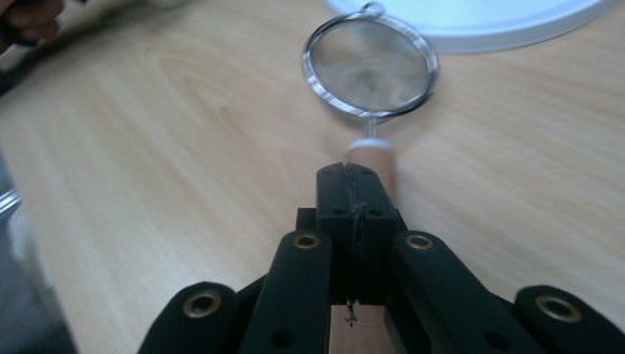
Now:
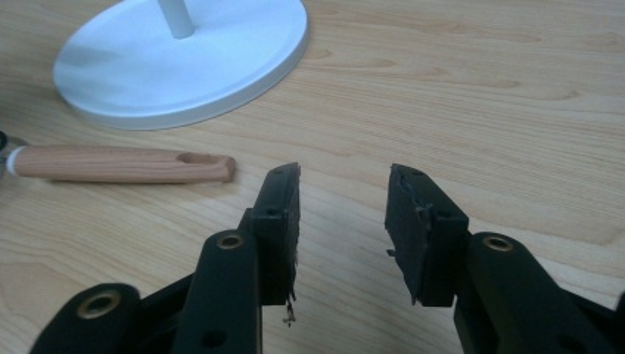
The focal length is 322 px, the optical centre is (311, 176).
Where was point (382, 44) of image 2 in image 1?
out of view
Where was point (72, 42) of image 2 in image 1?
out of view
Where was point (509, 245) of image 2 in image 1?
on the gripper
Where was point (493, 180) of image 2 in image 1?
out of view
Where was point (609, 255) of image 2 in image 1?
out of view
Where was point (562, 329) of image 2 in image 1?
on the gripper
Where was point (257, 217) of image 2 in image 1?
on the gripper
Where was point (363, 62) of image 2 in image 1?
out of view
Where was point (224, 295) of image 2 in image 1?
on the gripper
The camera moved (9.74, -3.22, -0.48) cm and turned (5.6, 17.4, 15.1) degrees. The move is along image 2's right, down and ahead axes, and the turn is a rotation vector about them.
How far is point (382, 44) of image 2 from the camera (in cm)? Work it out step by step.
In image 1: out of view, so can't triangulate
Depth ≈ 25.1 cm
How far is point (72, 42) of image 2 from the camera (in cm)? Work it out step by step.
In image 1: out of view, so can't triangulate
Depth ≈ 27.6 cm
